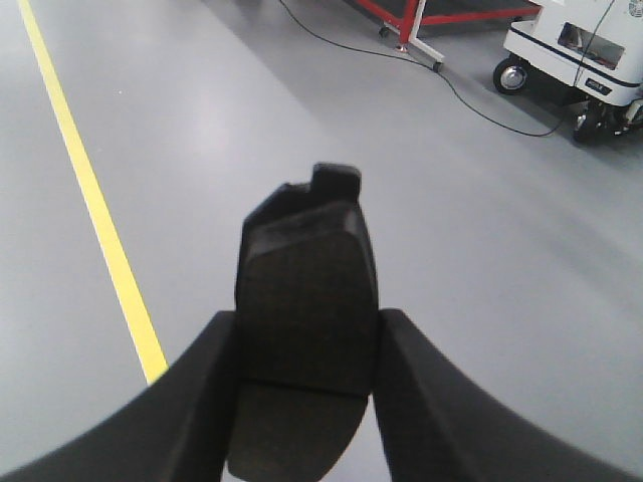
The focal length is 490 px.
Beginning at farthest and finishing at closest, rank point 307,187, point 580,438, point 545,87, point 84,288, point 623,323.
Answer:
1. point 545,87
2. point 623,323
3. point 84,288
4. point 580,438
5. point 307,187

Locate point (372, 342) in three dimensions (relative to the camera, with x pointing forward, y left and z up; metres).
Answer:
(0.114, -0.015, -0.029)

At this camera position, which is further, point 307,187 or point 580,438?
point 580,438

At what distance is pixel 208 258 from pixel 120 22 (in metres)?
1.924

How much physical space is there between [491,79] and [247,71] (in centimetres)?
138.8

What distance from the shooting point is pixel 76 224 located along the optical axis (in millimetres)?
1545

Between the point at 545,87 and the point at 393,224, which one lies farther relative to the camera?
the point at 545,87

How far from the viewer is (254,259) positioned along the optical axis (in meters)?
0.107

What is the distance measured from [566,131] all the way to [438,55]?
801 mm

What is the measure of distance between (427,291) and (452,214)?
1.406 ft

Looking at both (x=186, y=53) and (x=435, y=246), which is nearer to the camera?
(x=435, y=246)

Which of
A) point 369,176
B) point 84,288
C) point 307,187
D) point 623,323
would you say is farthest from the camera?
point 369,176

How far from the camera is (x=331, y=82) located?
8.383ft

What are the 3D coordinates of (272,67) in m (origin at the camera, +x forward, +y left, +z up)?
(2.597, 0.191, 0.789)

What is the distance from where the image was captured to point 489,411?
79 millimetres

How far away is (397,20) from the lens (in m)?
2.966

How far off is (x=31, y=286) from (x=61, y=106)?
3.267 feet

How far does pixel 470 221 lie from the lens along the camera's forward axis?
1823 millimetres

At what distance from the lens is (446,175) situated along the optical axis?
80.03 inches

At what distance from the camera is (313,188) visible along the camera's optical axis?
0.115 m

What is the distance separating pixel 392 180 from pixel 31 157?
4.368ft

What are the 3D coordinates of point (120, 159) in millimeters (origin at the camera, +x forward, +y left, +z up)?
(1833, 698, 218)

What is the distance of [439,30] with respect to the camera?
10.950ft
